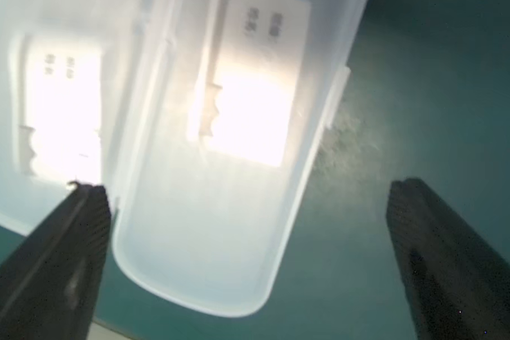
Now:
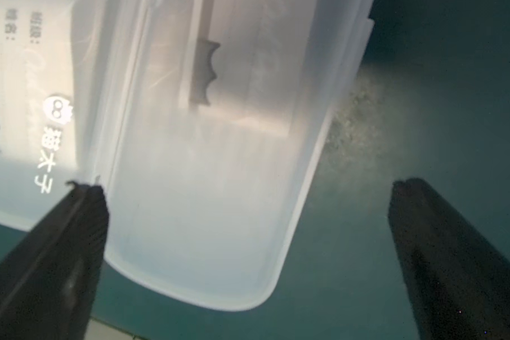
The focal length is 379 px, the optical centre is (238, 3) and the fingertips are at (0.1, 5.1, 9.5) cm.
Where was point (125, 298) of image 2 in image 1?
[135, 306]
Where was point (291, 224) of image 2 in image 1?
[284, 239]
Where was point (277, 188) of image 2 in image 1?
[271, 207]
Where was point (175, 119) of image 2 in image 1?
[184, 148]
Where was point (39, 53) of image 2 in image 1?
[72, 91]
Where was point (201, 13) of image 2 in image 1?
[208, 61]
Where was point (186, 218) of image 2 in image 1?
[192, 233]
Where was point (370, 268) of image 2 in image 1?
[354, 280]
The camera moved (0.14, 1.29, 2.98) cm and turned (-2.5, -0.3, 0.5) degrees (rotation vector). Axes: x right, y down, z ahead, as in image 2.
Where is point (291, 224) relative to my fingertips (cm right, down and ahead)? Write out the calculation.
In image 1: (284, 239)
Lens distortion: small
With the camera's turn undone = (284, 239) rotated by (2.5, 0.3, -0.5) degrees = (287, 216)
Disparity in y = 216 − 224 = -8 px, too small to triangulate
Estimated depth ≈ 15.6 cm
Right of the camera ≈ 2.2 cm
Down from the camera ≈ 8.5 cm
From the fingertips = (right, down, depth) − fingertips = (2.2, 8.5, 15.6) − (0.1, 5.1, 9.5) = (2.1, 3.4, 6.1) cm
Between the fingers? no
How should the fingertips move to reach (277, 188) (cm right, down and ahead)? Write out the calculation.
In image 1: (271, 207)
Lens distortion: small
With the camera's turn undone = (271, 207) rotated by (2.5, 0.3, -0.5) degrees = (274, 186)
Disparity in x = 274 − 277 = -3 px, too small to triangulate
Estimated depth ≈ 15.3 cm
Right of the camera ≈ 1.6 cm
Down from the camera ≈ 7.0 cm
From the fingertips = (right, down, depth) − fingertips = (1.6, 7.0, 15.3) − (0.1, 5.1, 9.5) = (1.5, 1.9, 5.8) cm
Between the fingers? no
